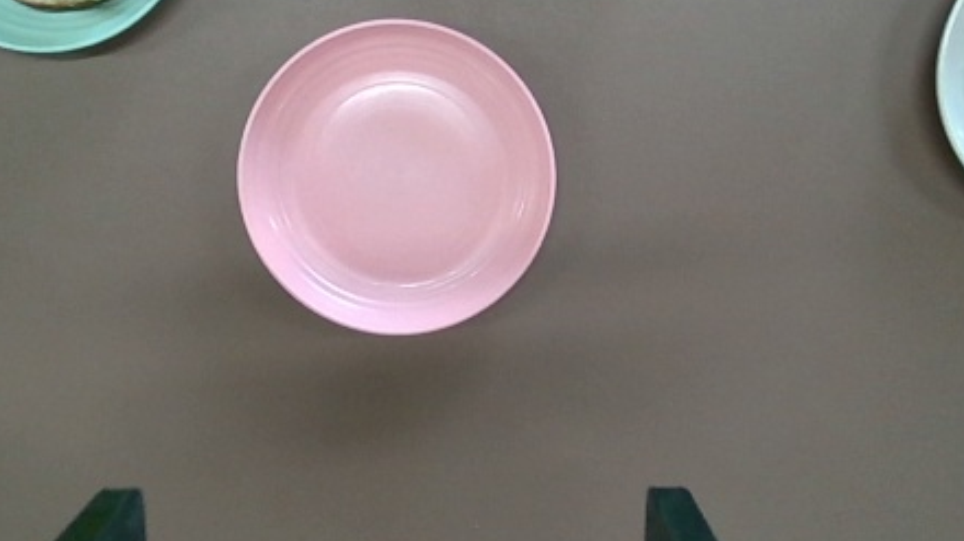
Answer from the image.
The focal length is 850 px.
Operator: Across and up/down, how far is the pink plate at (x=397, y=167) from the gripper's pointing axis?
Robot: 0.025 m left / 0.041 m up
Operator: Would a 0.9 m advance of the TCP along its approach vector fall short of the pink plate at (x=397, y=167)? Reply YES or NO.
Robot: NO
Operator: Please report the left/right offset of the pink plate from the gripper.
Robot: 0.025 m left
